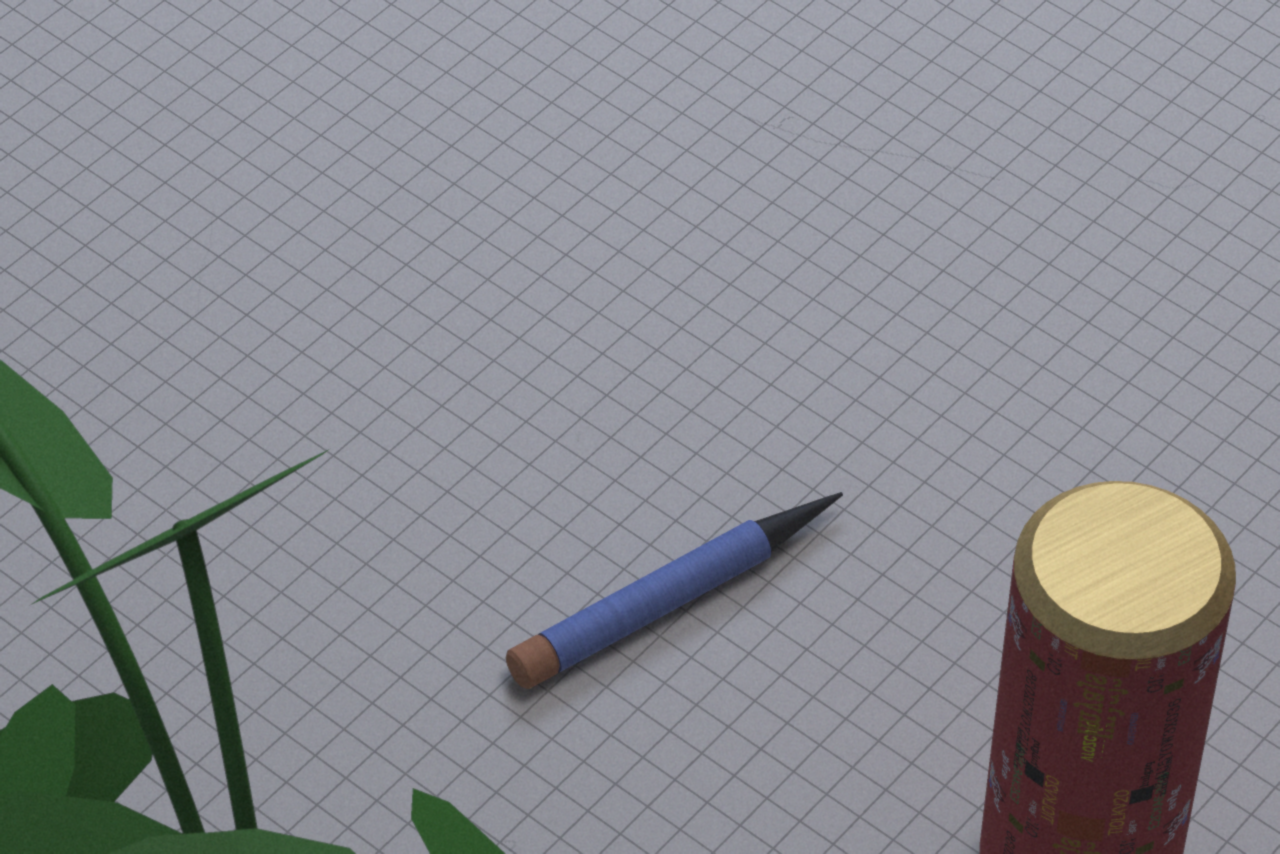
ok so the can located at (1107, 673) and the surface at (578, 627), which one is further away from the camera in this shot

the surface at (578, 627)

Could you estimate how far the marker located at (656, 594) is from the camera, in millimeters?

1050 millimeters

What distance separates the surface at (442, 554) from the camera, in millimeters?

1074 millimeters

